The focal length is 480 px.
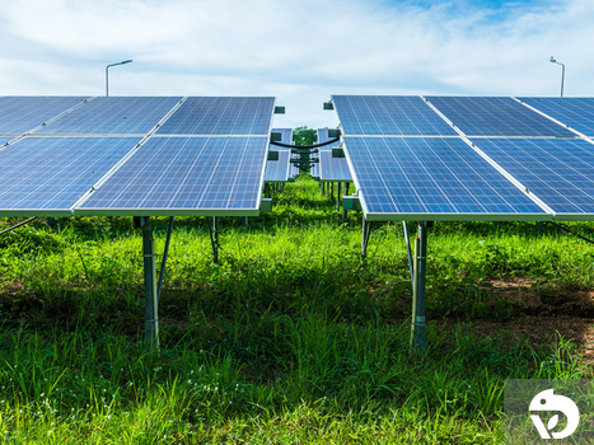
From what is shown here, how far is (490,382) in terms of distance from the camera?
14.8ft

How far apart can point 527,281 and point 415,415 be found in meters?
4.69

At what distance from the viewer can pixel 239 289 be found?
23.2 ft

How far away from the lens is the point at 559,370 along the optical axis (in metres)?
4.86

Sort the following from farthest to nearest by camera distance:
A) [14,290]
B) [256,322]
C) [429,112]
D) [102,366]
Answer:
[429,112] → [14,290] → [256,322] → [102,366]

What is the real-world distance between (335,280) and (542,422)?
3752 millimetres

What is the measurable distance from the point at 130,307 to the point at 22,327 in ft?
4.27

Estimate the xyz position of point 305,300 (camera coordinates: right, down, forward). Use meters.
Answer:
(0.13, 1.11, 6.73)

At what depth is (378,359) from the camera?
5.00 meters

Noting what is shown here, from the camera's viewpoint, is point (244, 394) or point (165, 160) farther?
point (165, 160)

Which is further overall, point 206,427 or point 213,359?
point 213,359

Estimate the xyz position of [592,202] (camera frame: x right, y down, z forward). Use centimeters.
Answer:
(312, -21, 499)

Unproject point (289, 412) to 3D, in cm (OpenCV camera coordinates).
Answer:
(-7, 170, 424)

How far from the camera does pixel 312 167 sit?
69.6 feet

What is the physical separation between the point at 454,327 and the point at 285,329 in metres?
2.26

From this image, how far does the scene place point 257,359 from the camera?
5263 mm

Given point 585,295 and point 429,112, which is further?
point 429,112

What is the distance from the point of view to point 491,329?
6.04m

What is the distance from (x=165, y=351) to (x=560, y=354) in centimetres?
437

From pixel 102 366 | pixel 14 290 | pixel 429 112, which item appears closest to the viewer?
pixel 102 366

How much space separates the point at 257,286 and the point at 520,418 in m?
4.09

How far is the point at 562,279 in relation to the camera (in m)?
7.59

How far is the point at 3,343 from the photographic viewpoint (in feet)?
17.9
